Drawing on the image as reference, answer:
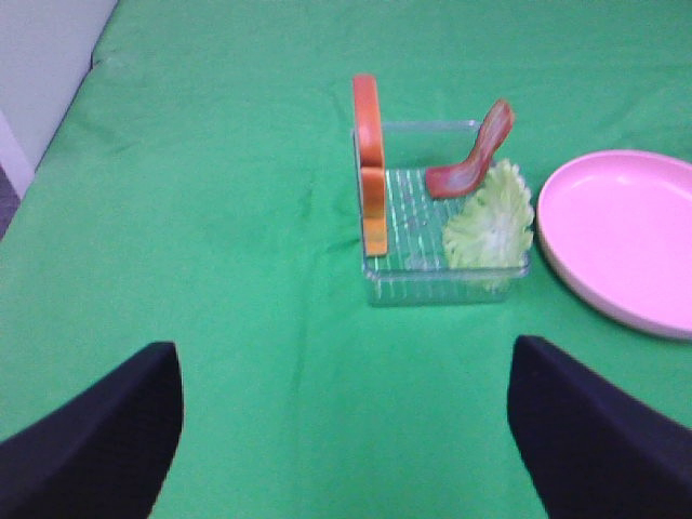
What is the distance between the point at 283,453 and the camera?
37.1 cm

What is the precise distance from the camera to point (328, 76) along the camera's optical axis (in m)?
0.684

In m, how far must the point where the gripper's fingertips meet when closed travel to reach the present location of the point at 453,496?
0.284

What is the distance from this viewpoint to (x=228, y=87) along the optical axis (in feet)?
2.171

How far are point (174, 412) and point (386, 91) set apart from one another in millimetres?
598

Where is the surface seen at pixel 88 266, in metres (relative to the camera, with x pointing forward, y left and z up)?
(0.472, 0.224, -0.027)

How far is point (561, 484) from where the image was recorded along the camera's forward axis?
9.8 centimetres

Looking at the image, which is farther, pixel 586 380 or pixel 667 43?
pixel 667 43

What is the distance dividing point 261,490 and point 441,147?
36.5 cm

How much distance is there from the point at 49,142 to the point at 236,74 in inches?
9.14

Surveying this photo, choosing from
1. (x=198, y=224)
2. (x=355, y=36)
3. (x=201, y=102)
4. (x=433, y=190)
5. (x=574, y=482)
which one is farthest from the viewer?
(x=355, y=36)

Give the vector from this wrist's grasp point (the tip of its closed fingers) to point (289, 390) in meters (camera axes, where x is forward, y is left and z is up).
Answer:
(0.280, 0.041, -0.084)

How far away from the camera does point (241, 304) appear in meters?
0.450

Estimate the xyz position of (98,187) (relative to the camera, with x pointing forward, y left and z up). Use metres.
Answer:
(0.538, 0.245, 0.049)

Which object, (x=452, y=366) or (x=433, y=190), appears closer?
(x=452, y=366)

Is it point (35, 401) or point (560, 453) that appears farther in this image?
point (35, 401)

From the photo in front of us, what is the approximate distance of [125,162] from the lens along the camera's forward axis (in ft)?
1.850

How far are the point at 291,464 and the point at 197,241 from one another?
0.727 feet

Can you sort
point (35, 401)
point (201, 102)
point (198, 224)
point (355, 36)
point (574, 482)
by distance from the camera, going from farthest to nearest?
point (355, 36)
point (201, 102)
point (198, 224)
point (35, 401)
point (574, 482)

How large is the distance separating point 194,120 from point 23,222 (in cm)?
20.7

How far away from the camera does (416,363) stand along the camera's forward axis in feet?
1.375

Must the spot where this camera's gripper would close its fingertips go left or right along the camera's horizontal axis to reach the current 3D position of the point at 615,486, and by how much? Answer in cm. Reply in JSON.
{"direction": "right", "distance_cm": 4.0}

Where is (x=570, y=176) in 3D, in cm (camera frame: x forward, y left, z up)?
(53.4, -22.5, 5.9)

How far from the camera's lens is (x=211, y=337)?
429mm

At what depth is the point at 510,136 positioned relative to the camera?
0.611m

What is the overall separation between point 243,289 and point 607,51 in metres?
0.610

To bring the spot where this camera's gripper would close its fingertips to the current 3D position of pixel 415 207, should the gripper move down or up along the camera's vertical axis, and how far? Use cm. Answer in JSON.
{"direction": "up", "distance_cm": 6.1}
